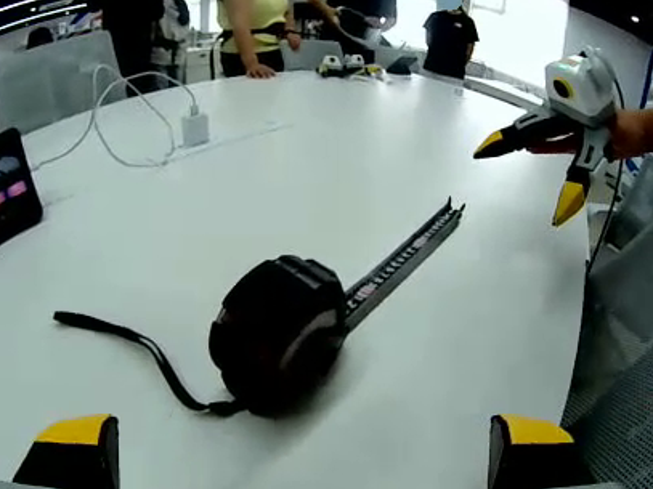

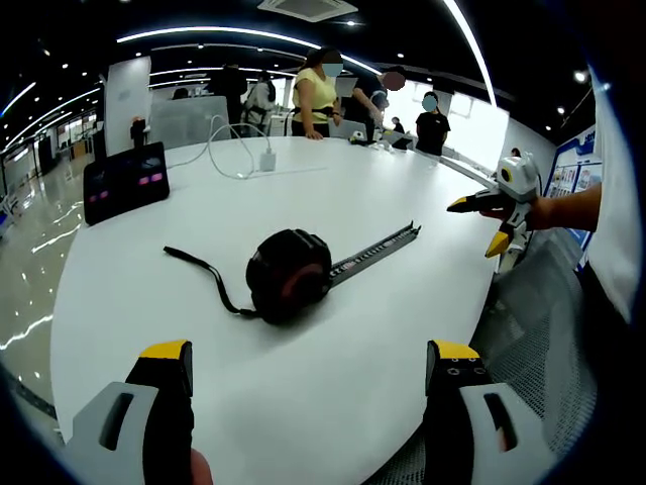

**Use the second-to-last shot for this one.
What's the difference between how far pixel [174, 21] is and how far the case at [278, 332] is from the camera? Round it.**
2.04 metres.

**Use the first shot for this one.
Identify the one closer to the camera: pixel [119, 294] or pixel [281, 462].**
Pixel [281, 462].

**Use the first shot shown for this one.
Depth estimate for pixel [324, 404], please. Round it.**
0.21 metres.

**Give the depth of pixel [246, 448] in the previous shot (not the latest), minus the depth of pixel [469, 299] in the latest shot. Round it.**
-0.10 metres.

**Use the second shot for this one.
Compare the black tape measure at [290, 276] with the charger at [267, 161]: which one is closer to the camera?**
The black tape measure.

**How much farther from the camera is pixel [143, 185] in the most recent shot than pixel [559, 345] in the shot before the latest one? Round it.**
0.08 metres.

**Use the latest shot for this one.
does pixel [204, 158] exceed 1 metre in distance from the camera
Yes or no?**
No.

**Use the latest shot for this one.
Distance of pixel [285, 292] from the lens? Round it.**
0.18 metres.

